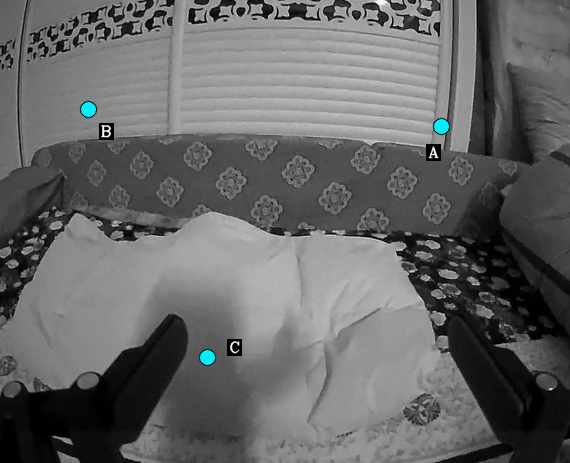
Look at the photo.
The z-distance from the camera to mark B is 112.2 cm.
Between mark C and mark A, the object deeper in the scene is mark A.
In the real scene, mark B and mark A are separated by 146.0 cm, point to point.
